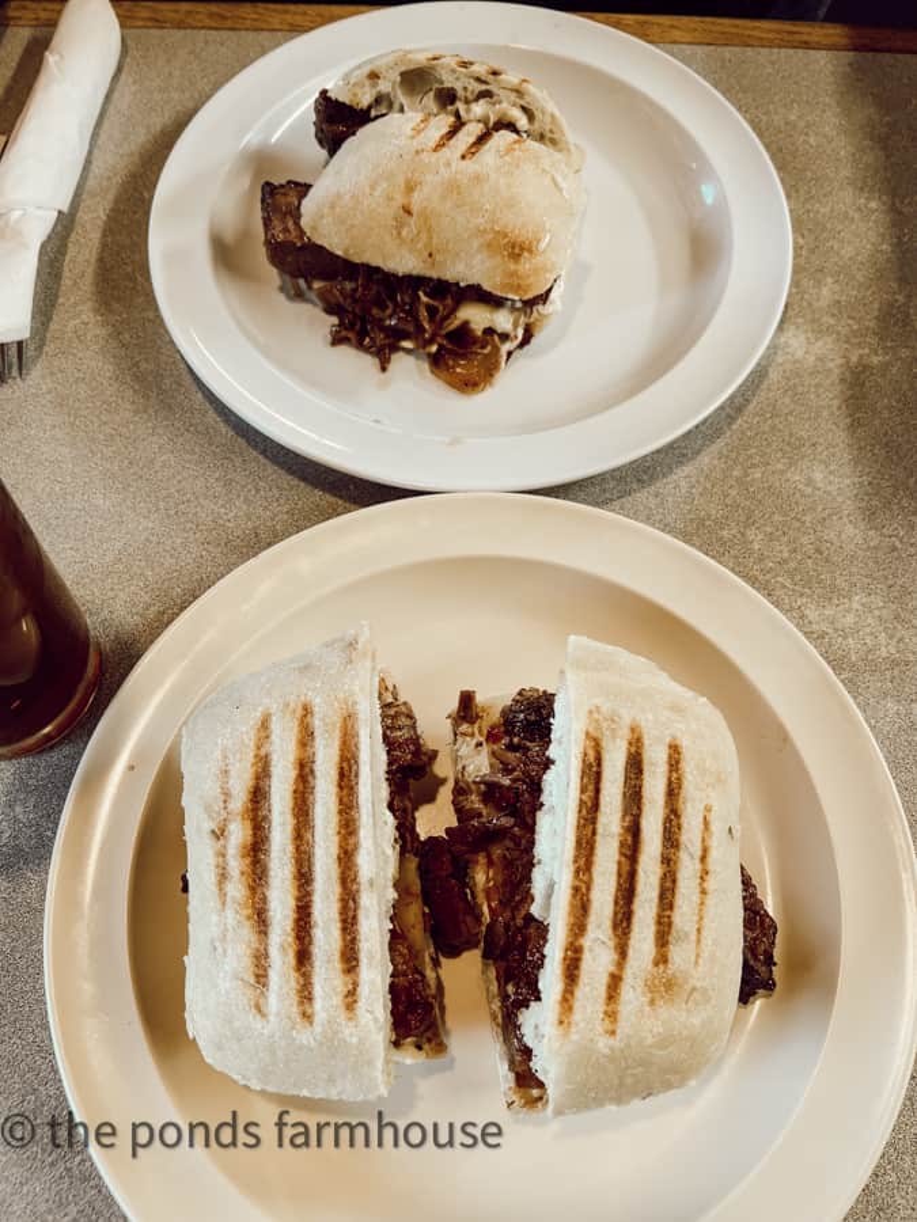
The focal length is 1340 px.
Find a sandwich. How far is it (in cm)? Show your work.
Location: (307, 880)
Endpoints: (299, 656), (315, 1096)
Size in the image = sqrt((315 - 299)**2 + (1096 - 656)**2) = 440 px
True size ~ 12.5 cm
Distance from the camera = focal length * true size / size in the image = 1340 * 12.5 / 440 = 38.1 cm
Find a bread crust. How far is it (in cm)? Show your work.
Location: (636, 885)
Endpoints: (628, 1101), (640, 657)
Size in the image = sqrt((640 - 628)**2 + (1101 - 657)**2) = 444 px
True size ~ 12.5 cm
Distance from the camera = focal length * true size / size in the image = 1340 * 12.5 / 444 = 37.7 cm
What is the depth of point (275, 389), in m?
0.485
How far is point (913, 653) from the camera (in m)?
0.474
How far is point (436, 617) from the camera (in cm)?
46.5
